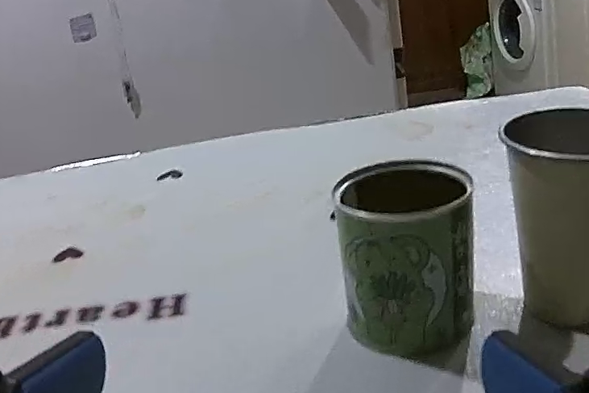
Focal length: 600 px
the green cup @ [404, 215] z-depth (centimetres) = 27
estimated depth of the grey metal cup @ [578, 165] (centimetres) = 25
the green cup @ [404, 215] overall length (centimetres) = 10
required jaw opening for the green cup @ [404, 215] (centimetres) = 7
